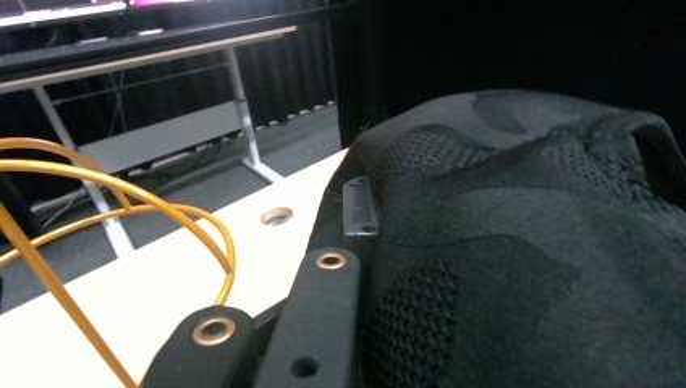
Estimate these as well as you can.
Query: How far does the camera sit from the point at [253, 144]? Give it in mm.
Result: 1916 mm
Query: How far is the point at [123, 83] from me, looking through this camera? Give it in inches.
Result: 68.7 in
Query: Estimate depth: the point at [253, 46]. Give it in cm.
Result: 226.2 cm
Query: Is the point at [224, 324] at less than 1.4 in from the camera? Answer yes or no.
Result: no
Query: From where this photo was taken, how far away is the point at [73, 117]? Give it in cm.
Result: 164.9 cm
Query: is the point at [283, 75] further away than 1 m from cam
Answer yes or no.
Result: yes
